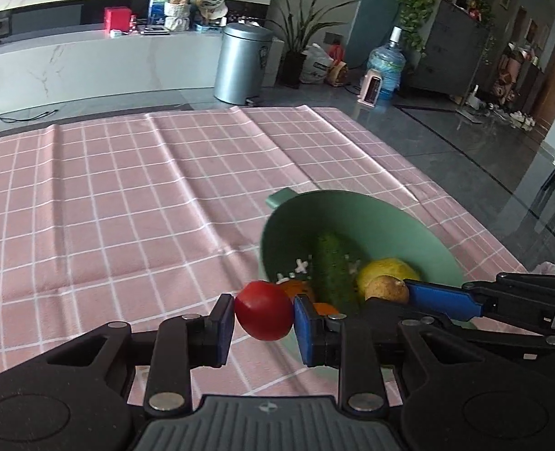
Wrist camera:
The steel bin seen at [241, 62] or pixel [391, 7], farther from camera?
Pixel [391, 7].

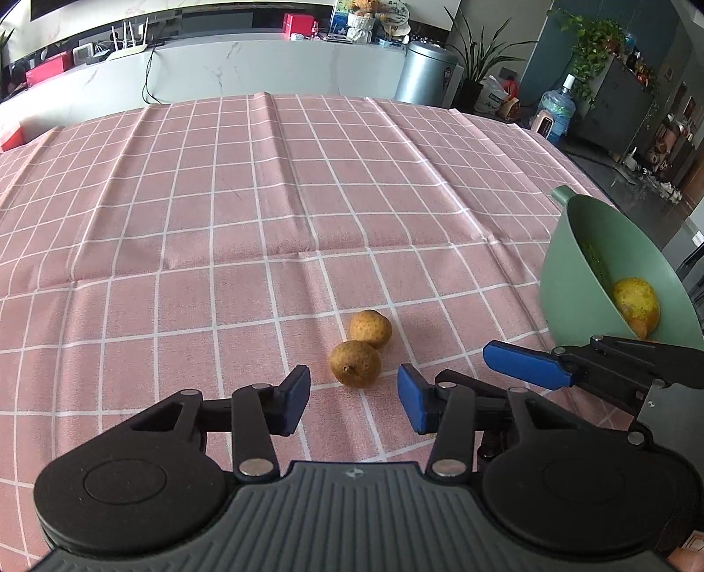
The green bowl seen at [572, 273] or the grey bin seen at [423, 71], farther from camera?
The grey bin.

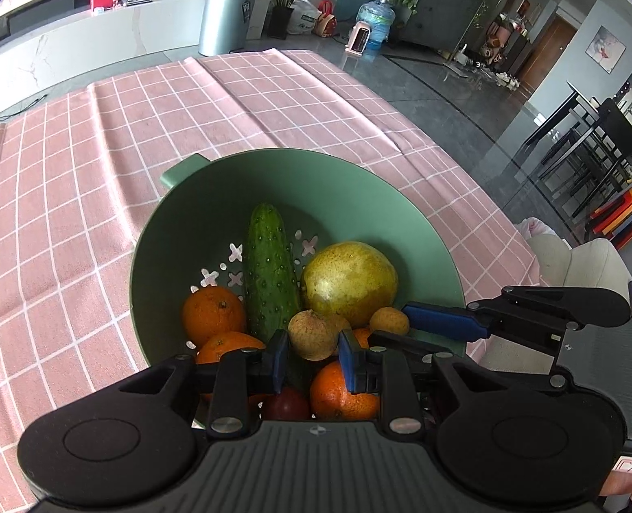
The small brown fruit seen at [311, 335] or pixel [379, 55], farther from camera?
Pixel [379, 55].

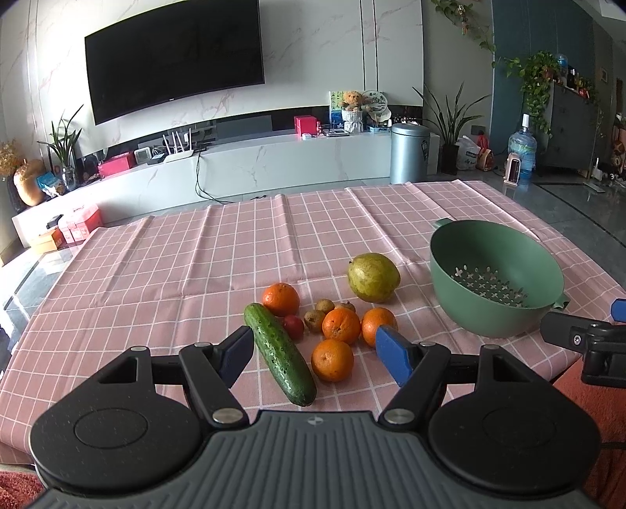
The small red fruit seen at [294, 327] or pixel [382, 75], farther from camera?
Pixel [382, 75].

